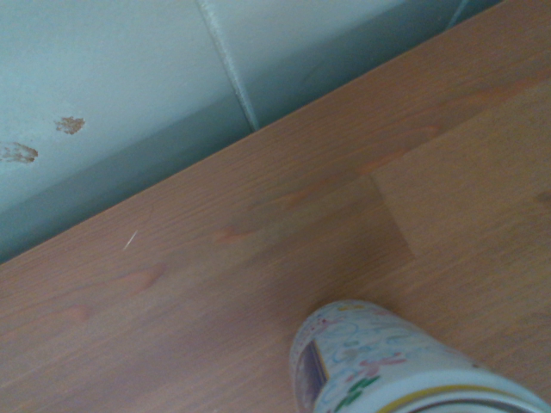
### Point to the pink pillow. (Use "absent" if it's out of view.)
absent

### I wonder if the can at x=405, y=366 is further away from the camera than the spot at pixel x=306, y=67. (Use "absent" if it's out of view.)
no

